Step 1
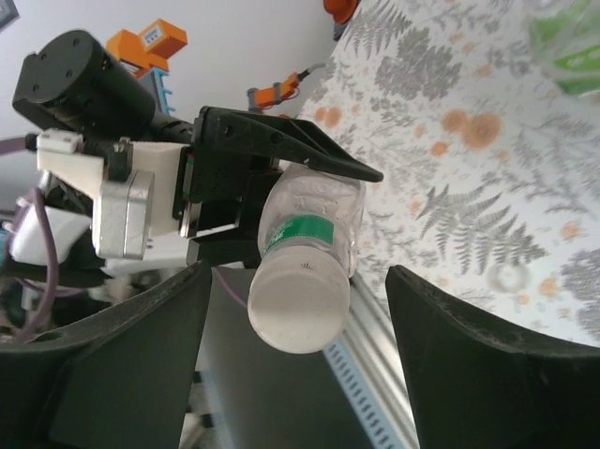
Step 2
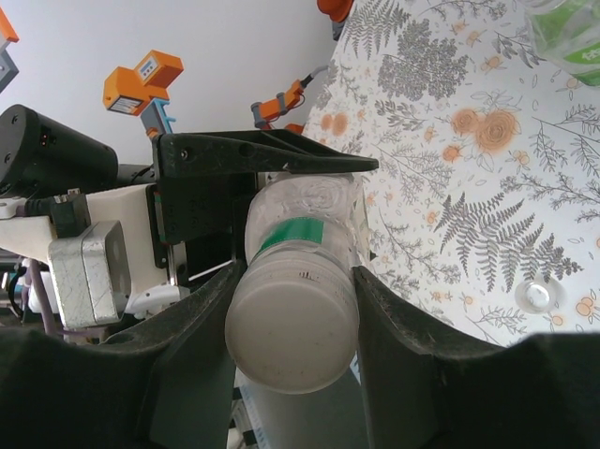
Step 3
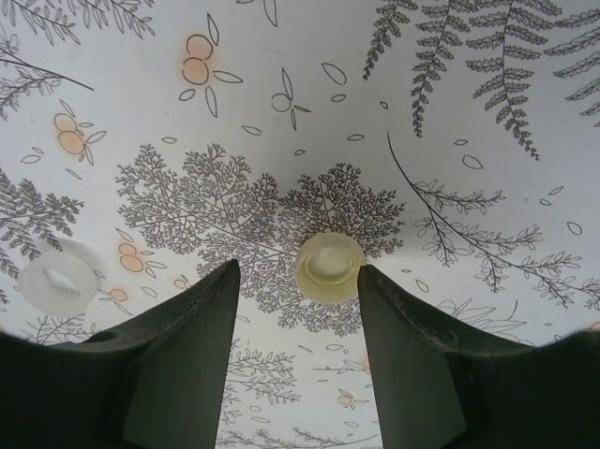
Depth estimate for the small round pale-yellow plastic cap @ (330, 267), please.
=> 15.5 cm
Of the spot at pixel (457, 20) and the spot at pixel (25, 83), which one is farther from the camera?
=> the spot at pixel (25, 83)
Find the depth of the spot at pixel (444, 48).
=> 11.7 cm
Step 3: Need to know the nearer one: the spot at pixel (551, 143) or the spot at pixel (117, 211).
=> the spot at pixel (551, 143)
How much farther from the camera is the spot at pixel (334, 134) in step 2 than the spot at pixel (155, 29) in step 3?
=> 52.3 cm
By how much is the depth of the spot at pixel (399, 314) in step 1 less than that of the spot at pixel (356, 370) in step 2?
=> 42.8 cm
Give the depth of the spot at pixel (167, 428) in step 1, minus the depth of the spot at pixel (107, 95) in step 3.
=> -3.3 cm
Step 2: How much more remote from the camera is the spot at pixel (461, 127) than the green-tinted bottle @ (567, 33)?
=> 19.2 cm
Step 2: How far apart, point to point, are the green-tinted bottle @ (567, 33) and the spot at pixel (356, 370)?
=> 47.8 cm
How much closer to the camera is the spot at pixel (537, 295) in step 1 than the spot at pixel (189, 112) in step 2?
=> 31.9 cm
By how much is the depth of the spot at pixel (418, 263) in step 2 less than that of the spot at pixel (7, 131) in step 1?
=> 14.9 cm
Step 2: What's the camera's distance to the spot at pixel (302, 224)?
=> 14.5 cm
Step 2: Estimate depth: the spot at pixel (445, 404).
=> 5.6 cm
